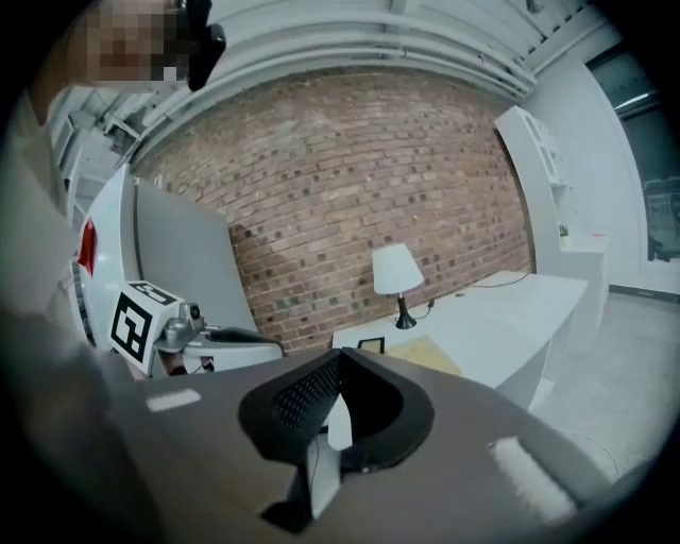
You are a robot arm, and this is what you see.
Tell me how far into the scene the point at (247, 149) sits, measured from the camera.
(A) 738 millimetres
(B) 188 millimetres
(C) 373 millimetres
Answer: A
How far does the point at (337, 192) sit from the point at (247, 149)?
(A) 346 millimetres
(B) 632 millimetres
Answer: B
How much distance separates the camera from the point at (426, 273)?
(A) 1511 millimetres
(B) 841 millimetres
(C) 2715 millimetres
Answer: B
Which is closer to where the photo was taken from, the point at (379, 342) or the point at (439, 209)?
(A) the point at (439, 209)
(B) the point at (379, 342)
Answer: B
